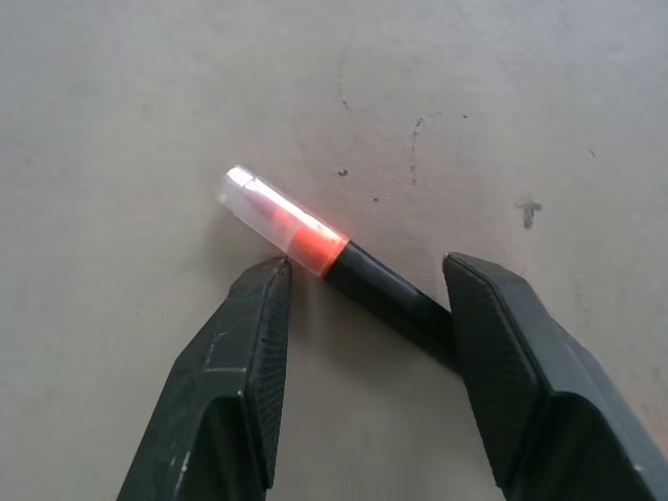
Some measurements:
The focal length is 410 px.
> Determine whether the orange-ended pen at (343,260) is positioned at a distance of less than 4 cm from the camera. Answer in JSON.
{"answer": false}
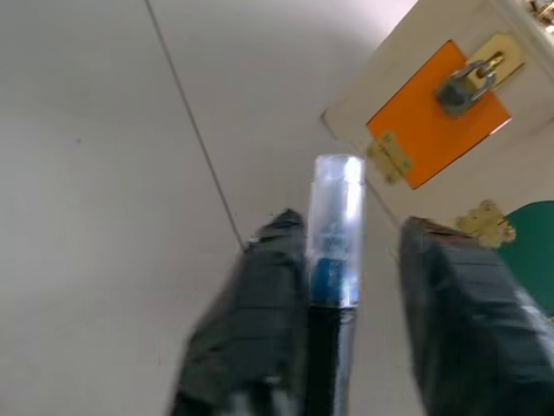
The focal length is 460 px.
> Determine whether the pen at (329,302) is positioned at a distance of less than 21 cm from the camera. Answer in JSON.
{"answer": true}
